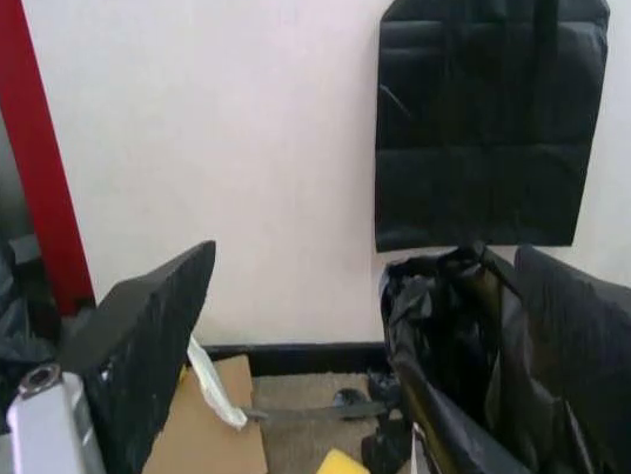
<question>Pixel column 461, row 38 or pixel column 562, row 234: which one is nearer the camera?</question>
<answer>Pixel column 461, row 38 sits closer.</answer>
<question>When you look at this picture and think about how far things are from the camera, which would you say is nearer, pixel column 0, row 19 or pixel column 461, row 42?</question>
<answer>Pixel column 461, row 42.</answer>
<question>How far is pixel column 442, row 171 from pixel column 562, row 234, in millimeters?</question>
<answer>~208 millimeters</answer>
